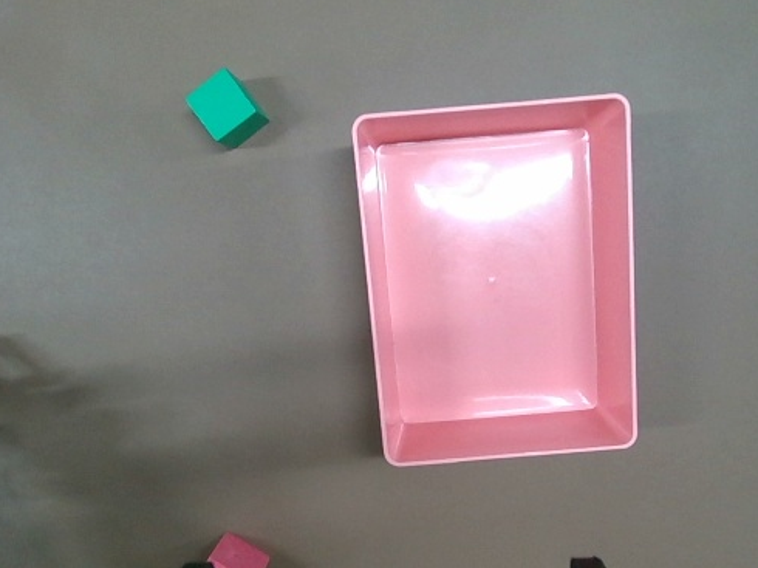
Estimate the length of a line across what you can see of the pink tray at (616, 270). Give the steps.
Physical size ≈ 32.2 cm
Edges: (489, 106), (518, 457)
Size in pixels = √((518 − 489)² + (457 − 106)²) = 352 px
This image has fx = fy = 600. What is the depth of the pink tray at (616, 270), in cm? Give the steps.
Depth = focal length × physical size ÷ size in pixels = 600 × 32.2 ÷ 352 = 54.9 cm
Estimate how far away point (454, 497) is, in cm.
68.1
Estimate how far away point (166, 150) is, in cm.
60.8
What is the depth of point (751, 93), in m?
0.596
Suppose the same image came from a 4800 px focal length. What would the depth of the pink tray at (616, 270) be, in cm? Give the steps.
Depth = focal length × physical size ÷ size in pixels = 4800 × 32.2 ÷ 352 = 439.1 cm
